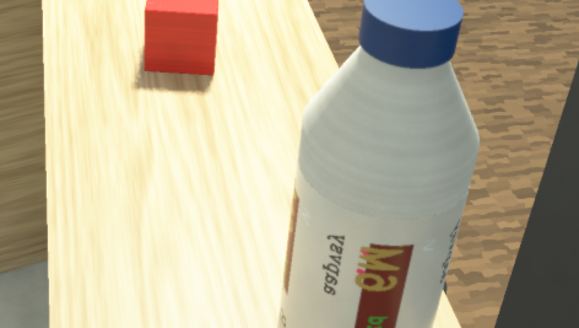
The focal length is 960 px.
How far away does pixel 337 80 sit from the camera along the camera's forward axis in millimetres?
306

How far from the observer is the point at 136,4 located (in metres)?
0.58

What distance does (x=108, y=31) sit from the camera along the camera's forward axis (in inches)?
21.76

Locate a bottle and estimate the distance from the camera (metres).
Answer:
(378, 199), 0.300 metres

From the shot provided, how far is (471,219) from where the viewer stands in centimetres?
194.6

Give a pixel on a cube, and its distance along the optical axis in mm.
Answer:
[182,26], 505 mm

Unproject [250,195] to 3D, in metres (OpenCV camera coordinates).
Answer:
(-0.018, 0.015, 0.446)

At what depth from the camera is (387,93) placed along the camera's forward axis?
0.29m

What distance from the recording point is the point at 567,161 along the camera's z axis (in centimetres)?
112.2

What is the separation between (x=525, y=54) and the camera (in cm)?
249.0

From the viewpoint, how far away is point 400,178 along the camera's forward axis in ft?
0.97
